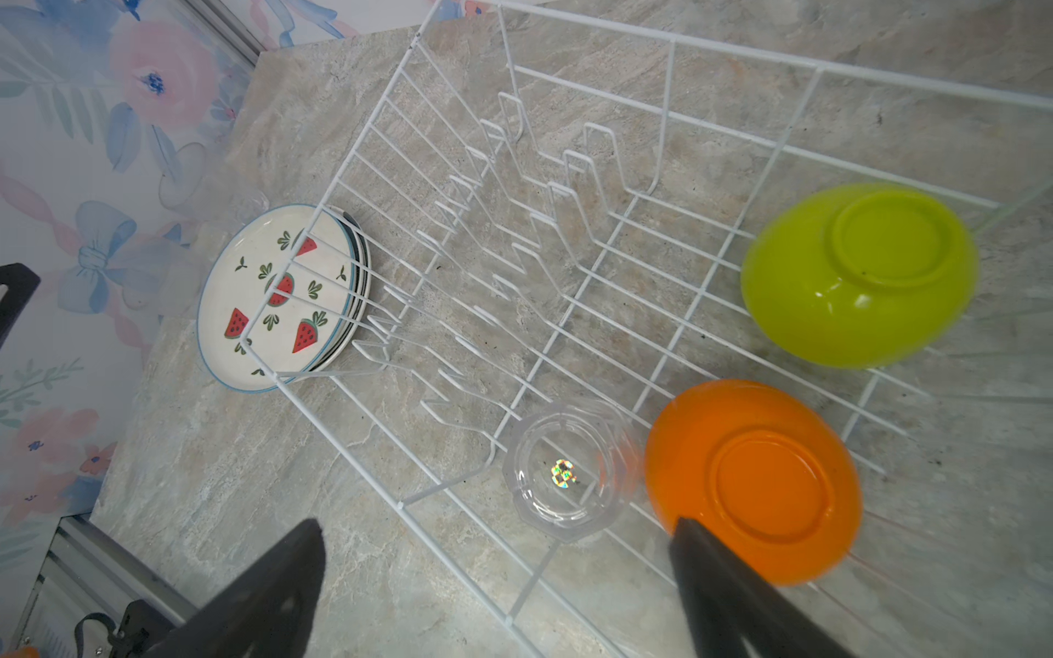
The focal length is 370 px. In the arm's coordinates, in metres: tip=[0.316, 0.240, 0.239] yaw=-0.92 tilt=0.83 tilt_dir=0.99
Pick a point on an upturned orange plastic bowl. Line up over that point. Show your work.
Upturned orange plastic bowl: pixel (752, 478)
Going straight down, the gripper lands at: (568, 492)
Error right in the image ≈ 0.093 m
Error up in the image ≈ 0.006 m
Image right, in the arm's axes = (cos(yaw), sin(yaw)) = (cos(-0.92), sin(-0.92)) = (0.606, -0.796)
Image up, in the arm's axes = (-sin(yaw), cos(yaw)) = (0.796, 0.606)
Move = error right * image right + error up * image up = 0.093 * (0.606, -0.796) + 0.006 * (0.796, 0.606) = (0.061, -0.070) m
New position = tip + move = (0.316, 0.240) + (0.061, -0.070) = (0.377, 0.170) m
Length of the move = sqrt(0.061^2 + (-0.070)^2) = 0.093 m
Lined up to begin with (within 0.02 m)? 0.093 >= 0.02, so no
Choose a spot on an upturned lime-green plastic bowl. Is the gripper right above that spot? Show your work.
Upturned lime-green plastic bowl: pixel (861, 273)
Going straight down, the gripper lands at: (568, 492)
Error right in the image ≈ 0.159 m
Error up in the image ≈ 0.103 m
Image right, in the arm's axes = (cos(yaw), sin(yaw)) = (cos(-0.92), sin(-0.92)) = (0.606, -0.796)
Image up, in the arm's axes = (-sin(yaw), cos(yaw)) = (0.796, 0.606)
Move = error right * image right + error up * image up = 0.159 * (0.606, -0.796) + 0.103 * (0.796, 0.606) = (0.178, -0.064) m
New position = tip + move = (0.316, 0.240) + (0.178, -0.064) = (0.494, 0.176) m
Length of the move = sqrt(0.178^2 + (-0.064)^2) = 0.189 m
Lined up (within 0.02 m)? 0.189 >= 0.02, so no
